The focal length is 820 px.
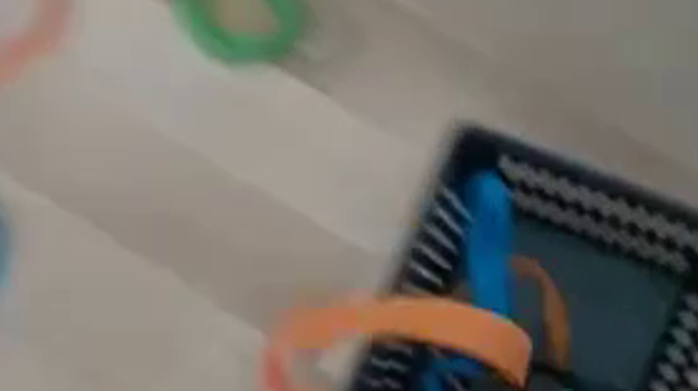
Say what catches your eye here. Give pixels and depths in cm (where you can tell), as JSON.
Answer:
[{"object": "black basket", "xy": [616, 342], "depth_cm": 29.6}, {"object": "orange rubber band", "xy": [392, 362]}]

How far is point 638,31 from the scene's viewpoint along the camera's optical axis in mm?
320

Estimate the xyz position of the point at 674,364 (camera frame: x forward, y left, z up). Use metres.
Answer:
(0.277, -0.117, -0.060)

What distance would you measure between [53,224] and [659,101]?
0.806 feet

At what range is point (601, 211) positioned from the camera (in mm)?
277

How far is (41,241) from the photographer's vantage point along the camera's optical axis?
1.121ft

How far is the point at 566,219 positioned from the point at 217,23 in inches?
6.37

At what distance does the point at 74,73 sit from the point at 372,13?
0.124 metres

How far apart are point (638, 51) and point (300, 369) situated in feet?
0.600

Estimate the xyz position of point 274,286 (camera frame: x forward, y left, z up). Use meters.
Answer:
(0.323, 0.028, -0.036)

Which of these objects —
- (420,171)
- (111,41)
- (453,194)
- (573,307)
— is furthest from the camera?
(111,41)

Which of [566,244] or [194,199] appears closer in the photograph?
[566,244]

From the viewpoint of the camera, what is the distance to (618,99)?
0.316 m

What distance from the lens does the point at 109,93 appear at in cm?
34.9

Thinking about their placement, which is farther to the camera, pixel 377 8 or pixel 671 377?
pixel 377 8

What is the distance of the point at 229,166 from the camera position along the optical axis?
336mm

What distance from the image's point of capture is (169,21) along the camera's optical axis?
35.1 centimetres

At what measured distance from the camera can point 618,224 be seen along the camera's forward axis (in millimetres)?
278
